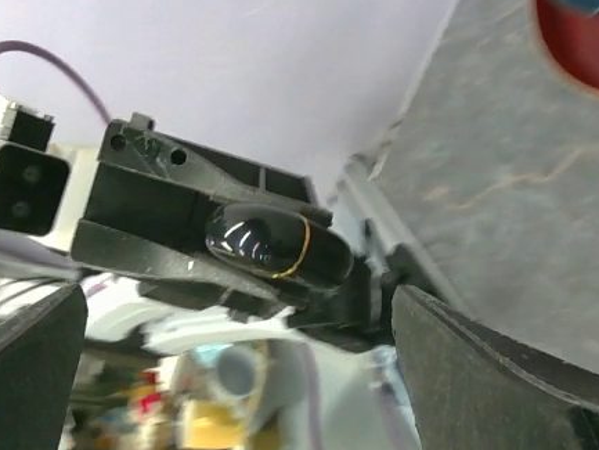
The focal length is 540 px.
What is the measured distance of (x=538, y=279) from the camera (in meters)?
0.459

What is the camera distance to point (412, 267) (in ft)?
1.967

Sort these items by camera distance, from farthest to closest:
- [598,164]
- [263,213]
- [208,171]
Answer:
[598,164] > [208,171] > [263,213]

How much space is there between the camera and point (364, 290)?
0.511 metres

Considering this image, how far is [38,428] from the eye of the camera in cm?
10.8

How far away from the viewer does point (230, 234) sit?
17.6cm

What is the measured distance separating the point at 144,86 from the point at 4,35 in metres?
0.177

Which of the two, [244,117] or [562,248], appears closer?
[562,248]

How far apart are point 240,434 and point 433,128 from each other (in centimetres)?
60.2

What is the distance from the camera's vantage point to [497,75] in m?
0.556

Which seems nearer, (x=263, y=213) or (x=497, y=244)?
(x=263, y=213)

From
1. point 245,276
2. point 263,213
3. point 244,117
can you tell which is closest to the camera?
point 263,213

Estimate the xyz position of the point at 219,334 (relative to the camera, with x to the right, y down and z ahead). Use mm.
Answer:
(-81, 110, 540)

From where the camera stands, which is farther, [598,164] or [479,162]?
[479,162]

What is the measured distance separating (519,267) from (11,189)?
0.403 metres

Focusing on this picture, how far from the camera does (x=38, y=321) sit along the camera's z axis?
0.356 ft

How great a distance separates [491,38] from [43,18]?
1.672ft

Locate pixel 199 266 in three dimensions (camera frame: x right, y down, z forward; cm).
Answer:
(-4.1, 1.7, 21.8)

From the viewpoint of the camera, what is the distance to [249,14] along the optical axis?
673 millimetres

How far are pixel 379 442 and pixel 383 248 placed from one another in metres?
0.221

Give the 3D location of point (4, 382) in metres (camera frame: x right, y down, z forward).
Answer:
(-0.053, 0.029, 0.093)

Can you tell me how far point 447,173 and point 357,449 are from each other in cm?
33.2

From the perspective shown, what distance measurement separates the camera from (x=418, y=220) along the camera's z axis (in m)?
0.629
